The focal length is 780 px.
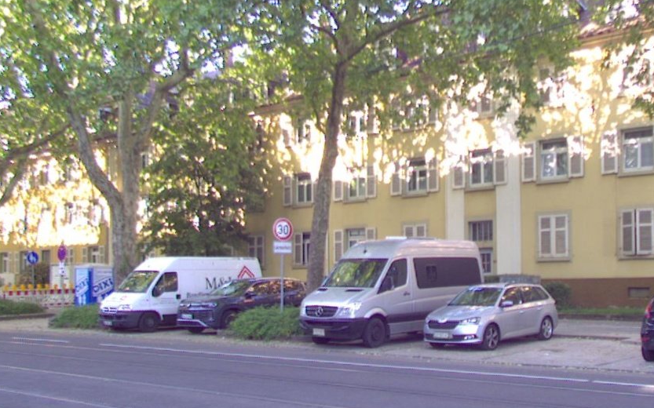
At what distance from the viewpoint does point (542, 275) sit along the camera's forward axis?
29751 millimetres

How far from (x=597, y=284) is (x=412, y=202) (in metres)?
9.29

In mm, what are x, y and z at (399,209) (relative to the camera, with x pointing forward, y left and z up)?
(34853, -3288, -266)

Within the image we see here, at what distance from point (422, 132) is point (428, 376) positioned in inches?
915

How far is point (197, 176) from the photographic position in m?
40.0

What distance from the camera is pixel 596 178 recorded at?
93.8 feet

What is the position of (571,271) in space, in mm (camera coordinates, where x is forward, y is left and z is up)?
(28913, -9302, -2484)

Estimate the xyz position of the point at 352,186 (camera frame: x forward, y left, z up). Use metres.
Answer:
(37.47, -1.27, 0.82)

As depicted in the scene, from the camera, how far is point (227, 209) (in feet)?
128

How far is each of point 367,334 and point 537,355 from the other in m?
3.98

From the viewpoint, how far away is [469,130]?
32513mm

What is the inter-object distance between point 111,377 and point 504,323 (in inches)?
355

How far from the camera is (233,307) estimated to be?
23.2 meters

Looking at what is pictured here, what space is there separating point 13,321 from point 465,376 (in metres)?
27.9

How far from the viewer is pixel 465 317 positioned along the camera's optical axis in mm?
17127

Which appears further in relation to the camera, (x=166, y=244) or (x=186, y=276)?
(x=166, y=244)

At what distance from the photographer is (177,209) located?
136 ft

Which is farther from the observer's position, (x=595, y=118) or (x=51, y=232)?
(x=51, y=232)

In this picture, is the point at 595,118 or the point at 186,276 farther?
the point at 595,118

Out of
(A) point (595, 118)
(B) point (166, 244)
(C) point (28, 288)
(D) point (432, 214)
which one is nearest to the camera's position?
(A) point (595, 118)

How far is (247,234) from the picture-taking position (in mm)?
41814

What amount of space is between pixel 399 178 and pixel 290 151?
23.6 ft

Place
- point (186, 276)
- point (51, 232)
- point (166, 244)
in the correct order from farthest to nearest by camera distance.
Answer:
1. point (51, 232)
2. point (166, 244)
3. point (186, 276)
